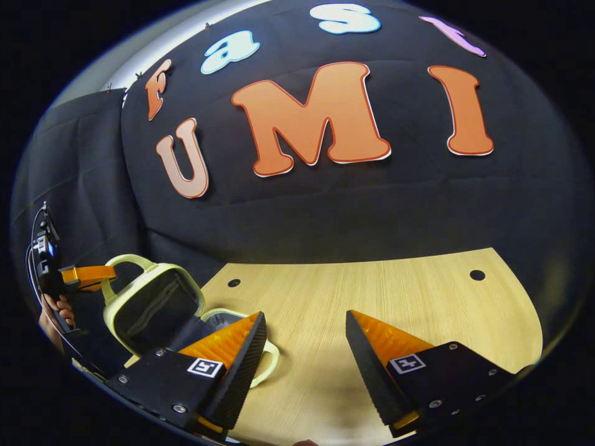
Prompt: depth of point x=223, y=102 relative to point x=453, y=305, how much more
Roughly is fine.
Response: Subtracting the depth of point x=453, y=305 from that of point x=223, y=102 gives 0.09 m.

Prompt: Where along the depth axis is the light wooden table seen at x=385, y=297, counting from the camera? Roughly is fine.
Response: Seen from the camera, the light wooden table seen at x=385, y=297 lies at a depth of 0.48 m.

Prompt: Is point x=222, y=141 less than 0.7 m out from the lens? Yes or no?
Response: Yes.

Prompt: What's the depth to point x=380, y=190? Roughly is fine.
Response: Point x=380, y=190 has a depth from the camera of 0.47 m.

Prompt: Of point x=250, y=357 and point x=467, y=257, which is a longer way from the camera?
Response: Between point x=467, y=257 and point x=250, y=357, the one that lies farther from the camera is point x=467, y=257.

